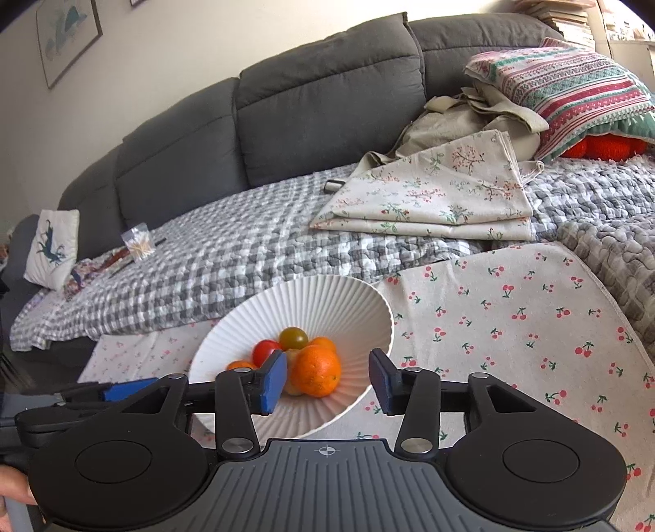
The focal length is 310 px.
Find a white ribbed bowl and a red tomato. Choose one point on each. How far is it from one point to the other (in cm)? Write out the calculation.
White ribbed bowl: at (342, 309), depth ≈ 32.5 cm
Red tomato: at (260, 350), depth ≈ 29.6 cm
Difference across the image ≈ 9.1 cm
Depth difference = 32.5 - 29.6 = 2.9 cm
Straight-line distance = √(difference across the image² + depth difference²) = √(9.1² + 2.9²) = 9.6 cm
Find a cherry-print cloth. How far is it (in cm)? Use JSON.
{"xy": [524, 314], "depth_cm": 24.5}
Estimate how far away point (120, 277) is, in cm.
57.8
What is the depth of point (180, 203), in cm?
92.3
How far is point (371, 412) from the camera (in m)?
0.24
